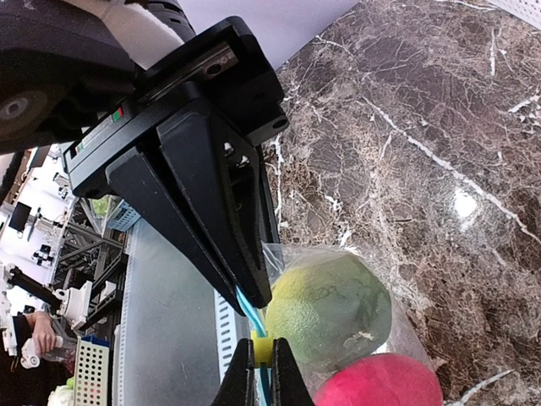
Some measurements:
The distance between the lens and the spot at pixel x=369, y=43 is 38.8 centimetres.
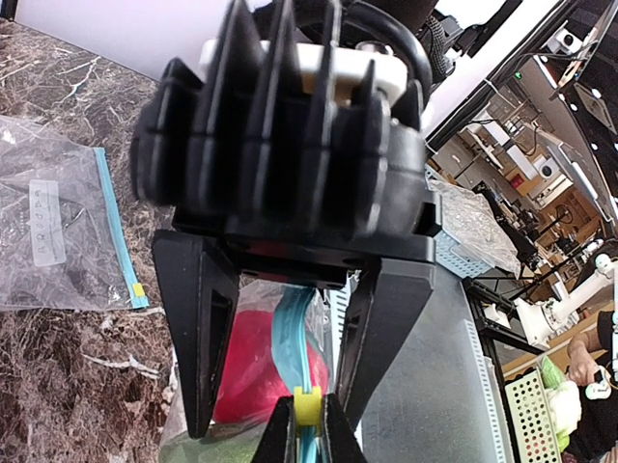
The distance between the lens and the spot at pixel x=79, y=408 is 20.0 centimetres.
